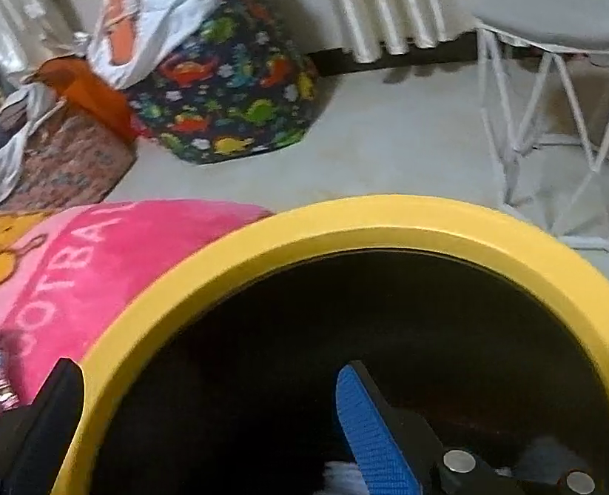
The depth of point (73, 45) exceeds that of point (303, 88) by 248mm.
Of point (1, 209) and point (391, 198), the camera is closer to point (391, 198).
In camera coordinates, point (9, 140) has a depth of 1191mm.
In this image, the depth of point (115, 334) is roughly 217mm.
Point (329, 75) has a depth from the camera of 1477mm.
